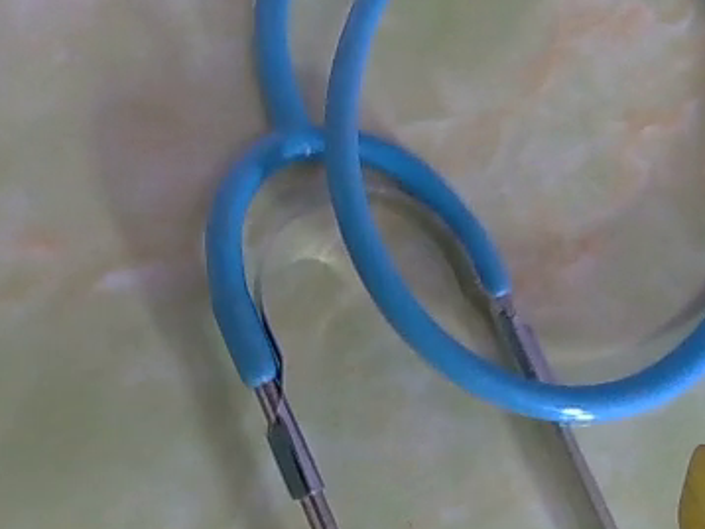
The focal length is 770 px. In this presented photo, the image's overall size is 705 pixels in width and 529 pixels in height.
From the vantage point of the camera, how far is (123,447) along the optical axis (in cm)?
16.1

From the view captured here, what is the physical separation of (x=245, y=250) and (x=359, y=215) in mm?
31

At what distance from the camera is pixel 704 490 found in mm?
95

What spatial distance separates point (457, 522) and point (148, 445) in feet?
0.22

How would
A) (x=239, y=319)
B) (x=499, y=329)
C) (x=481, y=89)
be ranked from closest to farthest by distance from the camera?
1. (x=239, y=319)
2. (x=499, y=329)
3. (x=481, y=89)

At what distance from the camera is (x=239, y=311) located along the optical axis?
16.3cm

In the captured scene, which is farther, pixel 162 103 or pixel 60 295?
pixel 162 103

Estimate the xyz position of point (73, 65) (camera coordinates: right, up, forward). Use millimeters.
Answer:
(-72, 51, 188)

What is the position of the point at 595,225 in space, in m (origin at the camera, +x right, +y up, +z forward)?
(0.061, 0.010, 0.200)

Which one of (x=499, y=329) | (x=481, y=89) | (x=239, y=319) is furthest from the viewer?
(x=481, y=89)

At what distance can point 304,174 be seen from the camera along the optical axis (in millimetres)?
188

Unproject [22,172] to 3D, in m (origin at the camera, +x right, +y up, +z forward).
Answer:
(-0.079, 0.022, 0.176)

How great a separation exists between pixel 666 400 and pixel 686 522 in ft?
0.27

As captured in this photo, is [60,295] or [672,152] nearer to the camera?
[60,295]

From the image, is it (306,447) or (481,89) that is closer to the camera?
(306,447)

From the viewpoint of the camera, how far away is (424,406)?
173 millimetres

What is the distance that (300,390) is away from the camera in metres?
0.17

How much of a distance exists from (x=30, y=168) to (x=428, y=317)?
10.0cm

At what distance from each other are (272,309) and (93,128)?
0.06 meters

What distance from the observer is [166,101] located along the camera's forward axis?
19.0 centimetres

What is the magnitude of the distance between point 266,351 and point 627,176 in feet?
0.36

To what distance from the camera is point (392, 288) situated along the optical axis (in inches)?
6.46

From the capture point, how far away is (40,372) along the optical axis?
6.41 inches
